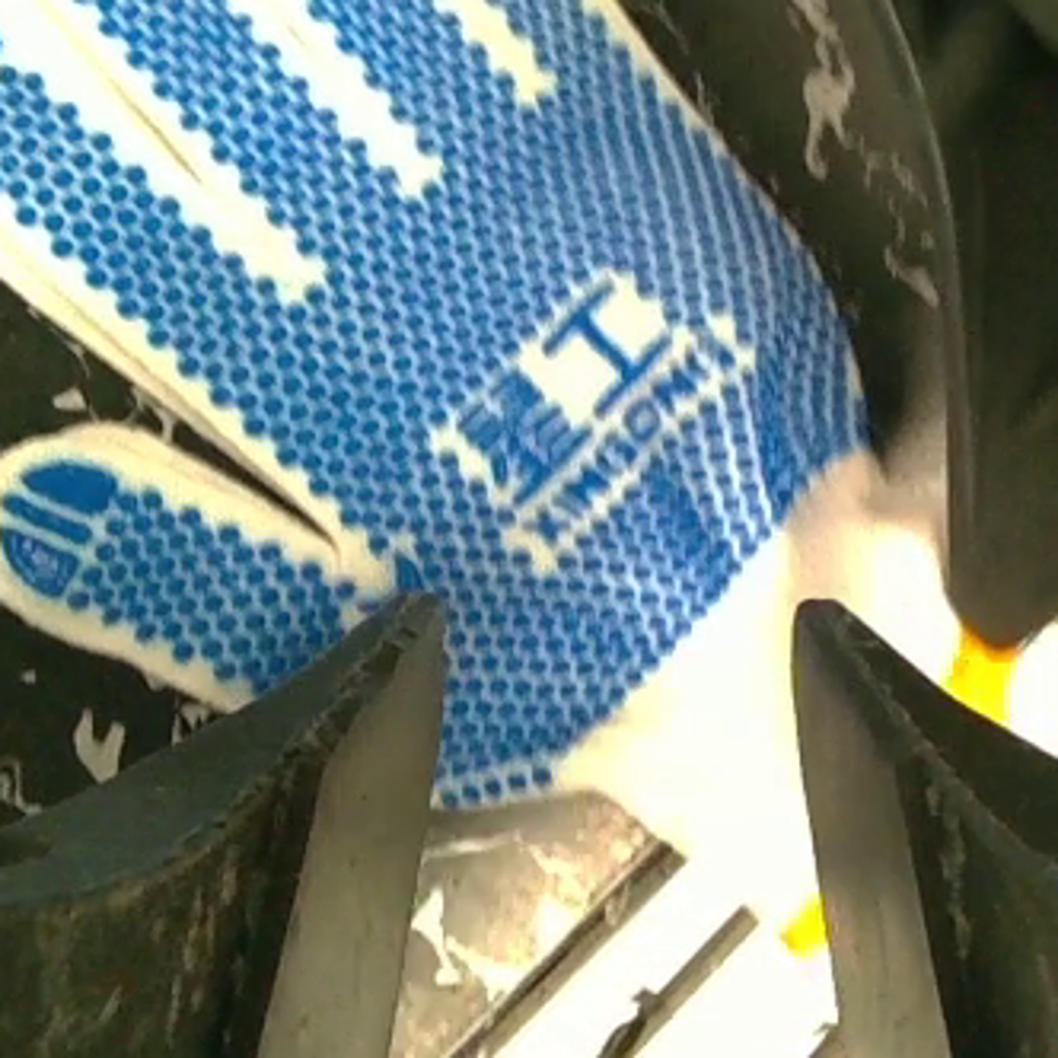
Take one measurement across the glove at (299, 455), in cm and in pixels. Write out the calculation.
Physical size ≈ 13.8 cm
Edges: (60, 637), (714, 139)
Apparent size = √((714 - 60)² + (637 - 139)²) = 822 px
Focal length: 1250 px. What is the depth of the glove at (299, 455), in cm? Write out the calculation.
Depth = focal length · physical size / apparent size = 1250 · 13.8 / 822 = 21.0 cm
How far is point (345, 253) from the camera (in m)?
0.21
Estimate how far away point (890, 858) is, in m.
0.09
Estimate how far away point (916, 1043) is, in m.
0.09
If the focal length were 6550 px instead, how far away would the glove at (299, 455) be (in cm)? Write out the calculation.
Depth = focal length · physical size / apparent size = 6550 · 13.8 / 822 = 110.0 cm
